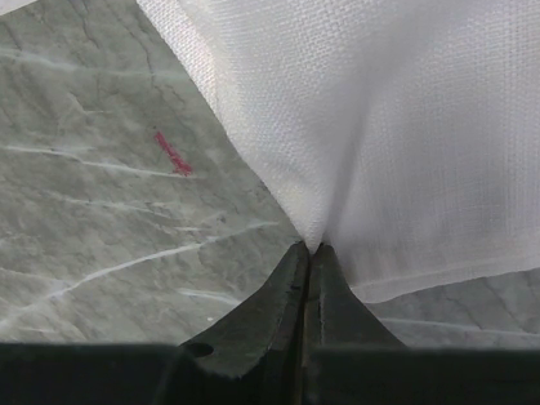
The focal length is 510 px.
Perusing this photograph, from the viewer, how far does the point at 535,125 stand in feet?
0.38

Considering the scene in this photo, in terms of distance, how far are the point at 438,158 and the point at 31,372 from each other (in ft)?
0.37

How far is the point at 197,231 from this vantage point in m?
0.16

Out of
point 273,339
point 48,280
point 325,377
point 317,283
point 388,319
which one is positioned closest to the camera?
point 325,377

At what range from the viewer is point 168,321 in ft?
0.62

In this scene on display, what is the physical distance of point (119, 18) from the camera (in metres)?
0.12

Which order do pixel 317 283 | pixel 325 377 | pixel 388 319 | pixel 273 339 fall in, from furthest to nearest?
1. pixel 388 319
2. pixel 317 283
3. pixel 273 339
4. pixel 325 377

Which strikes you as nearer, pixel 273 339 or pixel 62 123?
pixel 273 339

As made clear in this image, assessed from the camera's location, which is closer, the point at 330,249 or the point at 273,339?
the point at 273,339

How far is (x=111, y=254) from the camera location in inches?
6.80

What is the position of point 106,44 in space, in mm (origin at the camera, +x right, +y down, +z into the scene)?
(-39, -38, 126)

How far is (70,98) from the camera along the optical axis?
0.14 meters

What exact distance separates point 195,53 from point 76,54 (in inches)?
1.19

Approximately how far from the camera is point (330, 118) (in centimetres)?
12.5

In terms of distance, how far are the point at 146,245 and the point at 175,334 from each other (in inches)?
1.75

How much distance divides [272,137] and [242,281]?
0.06m

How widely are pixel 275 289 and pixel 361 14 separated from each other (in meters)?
0.06

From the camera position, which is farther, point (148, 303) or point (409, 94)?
point (148, 303)

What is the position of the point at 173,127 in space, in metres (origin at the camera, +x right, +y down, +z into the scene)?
(-0.025, -0.020, 0.137)

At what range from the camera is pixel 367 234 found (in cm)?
14.7

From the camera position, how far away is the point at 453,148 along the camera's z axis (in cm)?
12.5

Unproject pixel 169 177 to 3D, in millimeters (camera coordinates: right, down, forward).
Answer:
(-28, -7, 147)

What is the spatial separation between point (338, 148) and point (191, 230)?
5.5cm
